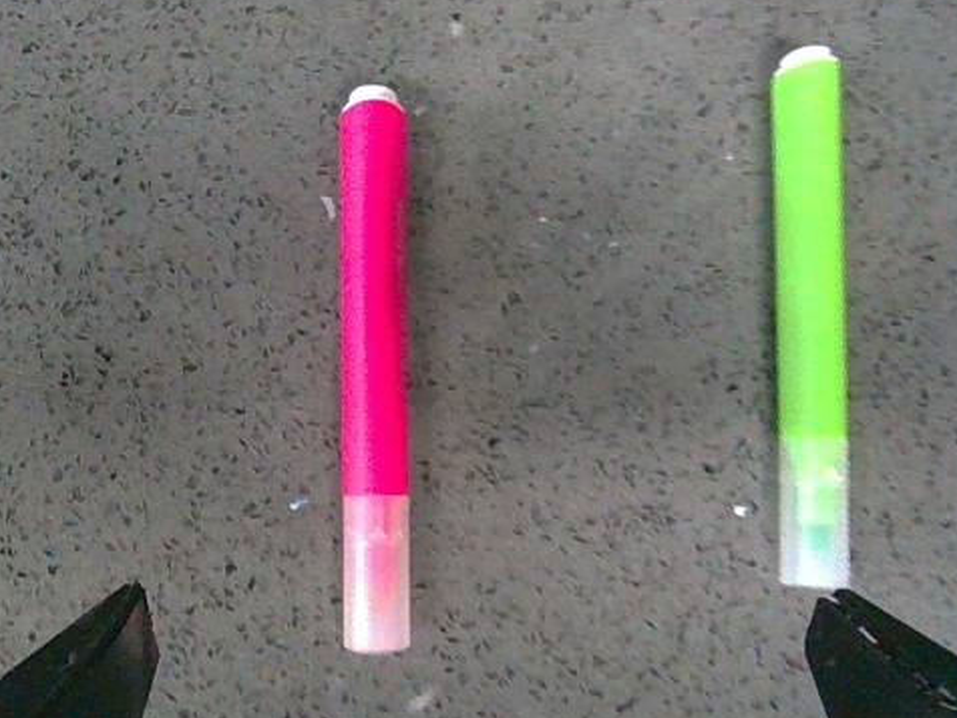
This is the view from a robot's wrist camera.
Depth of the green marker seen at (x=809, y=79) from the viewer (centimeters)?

Around 18.9 cm.

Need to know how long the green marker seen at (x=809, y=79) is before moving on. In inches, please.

Estimated 5.1 in.

